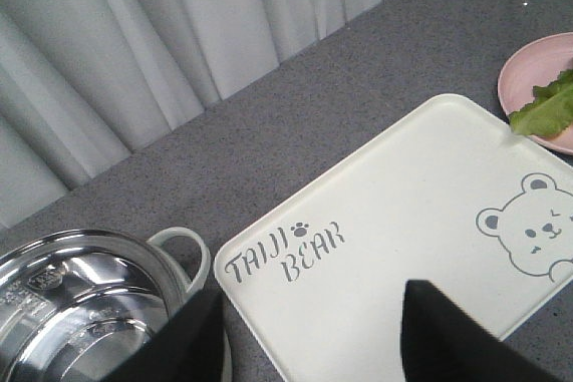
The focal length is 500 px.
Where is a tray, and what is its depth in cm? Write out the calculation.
Pixel: (452, 201)
Opposite edges: (277, 369), (533, 142)
Apparent span = √((533 - 277)² + (369 - 142)²) = 342 px
Real span ≈ 38.1 cm
Depth = focal length · real span / apparent span = 500 · 38.1 / 342 = 55.7 cm
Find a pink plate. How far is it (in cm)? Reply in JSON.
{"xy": [536, 63], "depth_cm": 63.6}
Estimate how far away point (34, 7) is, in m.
0.532
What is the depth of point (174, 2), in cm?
61.2
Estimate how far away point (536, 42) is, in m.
0.647
